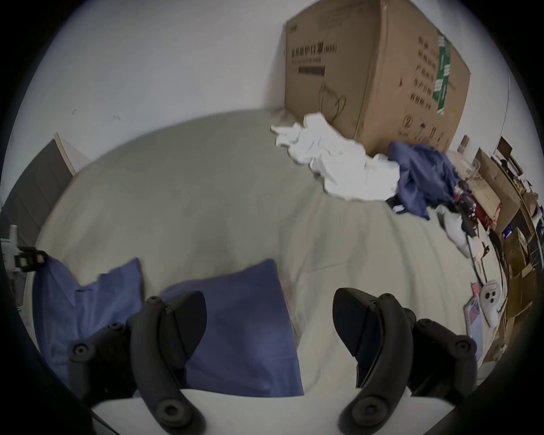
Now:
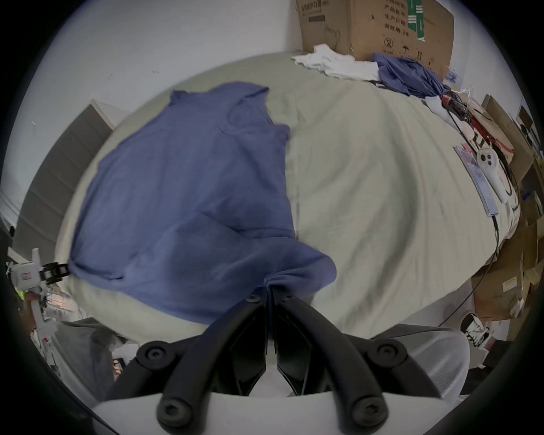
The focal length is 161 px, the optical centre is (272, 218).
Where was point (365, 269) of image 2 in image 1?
out of view
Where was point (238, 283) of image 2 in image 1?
out of view
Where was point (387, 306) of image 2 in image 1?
out of view
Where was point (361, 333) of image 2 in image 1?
out of view
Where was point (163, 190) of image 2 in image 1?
out of view
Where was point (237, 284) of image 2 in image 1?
out of view
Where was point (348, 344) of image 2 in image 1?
on the gripper
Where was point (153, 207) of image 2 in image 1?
out of view
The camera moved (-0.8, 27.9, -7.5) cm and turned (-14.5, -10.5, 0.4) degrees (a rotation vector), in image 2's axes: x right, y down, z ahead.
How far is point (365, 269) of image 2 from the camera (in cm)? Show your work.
Same point in image 1: out of view, so can't triangulate
Depth ≈ 11.7 cm
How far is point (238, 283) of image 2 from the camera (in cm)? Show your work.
Same point in image 1: out of view, so can't triangulate
Depth ≈ 13.0 cm
